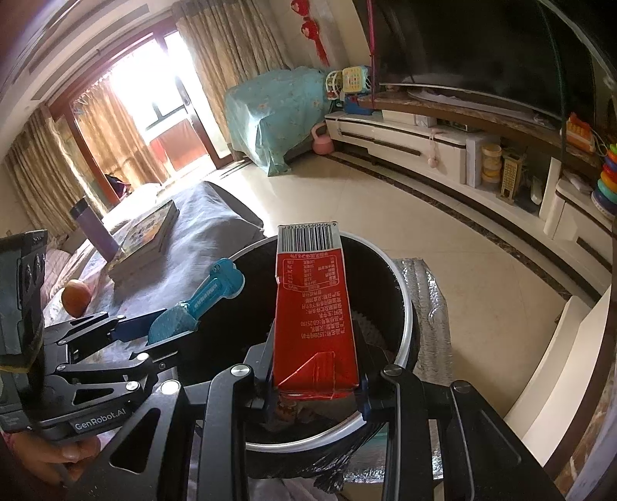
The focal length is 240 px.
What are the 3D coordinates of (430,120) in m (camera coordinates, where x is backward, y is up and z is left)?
(-0.870, 0.674, -0.552)

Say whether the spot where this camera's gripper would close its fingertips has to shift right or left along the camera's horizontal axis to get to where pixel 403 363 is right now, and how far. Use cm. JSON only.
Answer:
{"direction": "right", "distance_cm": 5.0}

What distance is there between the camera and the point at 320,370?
0.262 feet

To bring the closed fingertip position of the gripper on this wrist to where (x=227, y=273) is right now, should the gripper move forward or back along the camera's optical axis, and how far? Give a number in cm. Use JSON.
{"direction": "forward", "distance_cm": 3.6}

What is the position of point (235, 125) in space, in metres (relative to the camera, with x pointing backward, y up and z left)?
(-1.919, 1.327, 0.743)

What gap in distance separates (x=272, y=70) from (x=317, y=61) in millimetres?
694

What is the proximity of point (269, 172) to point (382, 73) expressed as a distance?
1101mm

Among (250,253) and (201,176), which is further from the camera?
(201,176)

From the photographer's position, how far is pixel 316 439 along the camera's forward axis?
0.348ft

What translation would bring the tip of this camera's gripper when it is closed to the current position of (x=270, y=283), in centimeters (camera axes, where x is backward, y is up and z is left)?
(-12.7, 1.6, 4.8)

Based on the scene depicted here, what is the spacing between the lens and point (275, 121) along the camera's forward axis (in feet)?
4.89

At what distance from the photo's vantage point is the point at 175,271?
30.0 centimetres

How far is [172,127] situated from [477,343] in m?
4.21

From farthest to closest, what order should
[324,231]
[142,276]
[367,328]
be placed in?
1. [142,276]
2. [367,328]
3. [324,231]

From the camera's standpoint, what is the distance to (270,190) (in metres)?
1.58

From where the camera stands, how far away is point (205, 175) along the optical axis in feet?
8.21

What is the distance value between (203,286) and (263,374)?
0.11 meters

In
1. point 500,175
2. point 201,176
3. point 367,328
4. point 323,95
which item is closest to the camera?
point 367,328

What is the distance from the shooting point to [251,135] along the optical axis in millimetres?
1678

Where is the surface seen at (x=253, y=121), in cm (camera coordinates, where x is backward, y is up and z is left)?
(-153.0, 107.6, 45.5)

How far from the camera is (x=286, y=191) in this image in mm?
1487

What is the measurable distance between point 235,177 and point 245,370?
7.337 feet

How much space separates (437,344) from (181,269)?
45.9cm

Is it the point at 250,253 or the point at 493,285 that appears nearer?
the point at 250,253

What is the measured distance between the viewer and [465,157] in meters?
0.76

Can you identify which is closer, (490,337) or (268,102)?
(490,337)

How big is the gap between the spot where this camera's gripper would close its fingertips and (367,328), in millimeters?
121
